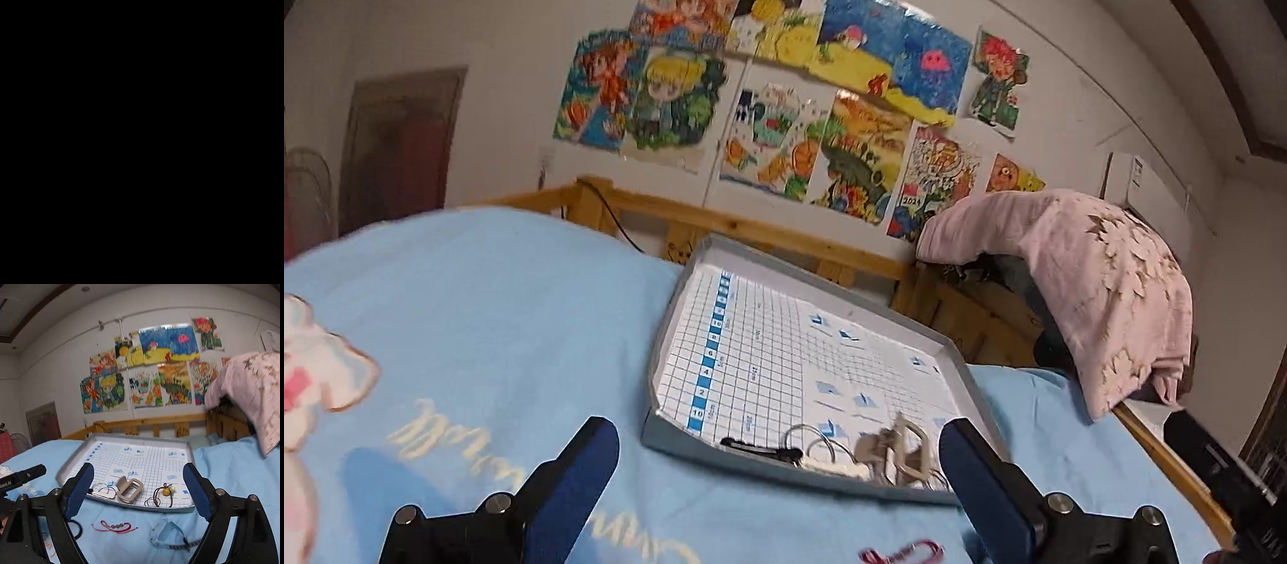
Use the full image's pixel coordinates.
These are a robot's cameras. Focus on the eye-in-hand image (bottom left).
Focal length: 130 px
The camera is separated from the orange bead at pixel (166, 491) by 26.2 centimeters.
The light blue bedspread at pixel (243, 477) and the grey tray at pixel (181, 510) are 16.2 centimeters apart.
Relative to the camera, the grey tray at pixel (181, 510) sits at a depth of 20.2 centimeters.
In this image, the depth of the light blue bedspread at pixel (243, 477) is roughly 21.1 centimeters.
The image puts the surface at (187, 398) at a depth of 105.8 centimeters.
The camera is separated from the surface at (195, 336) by 91.4 centimeters.
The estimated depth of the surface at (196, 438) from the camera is 94.4 centimeters.
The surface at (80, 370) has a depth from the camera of 123.7 centimeters.
